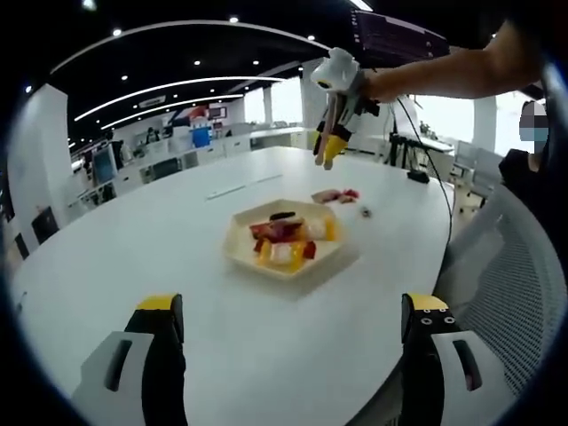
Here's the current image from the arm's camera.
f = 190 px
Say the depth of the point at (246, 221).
Roughly 366 millimetres.
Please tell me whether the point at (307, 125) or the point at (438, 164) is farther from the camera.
The point at (307, 125).
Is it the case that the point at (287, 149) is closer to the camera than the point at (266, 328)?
Nope.
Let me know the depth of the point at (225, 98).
Roughly 5309 millimetres.
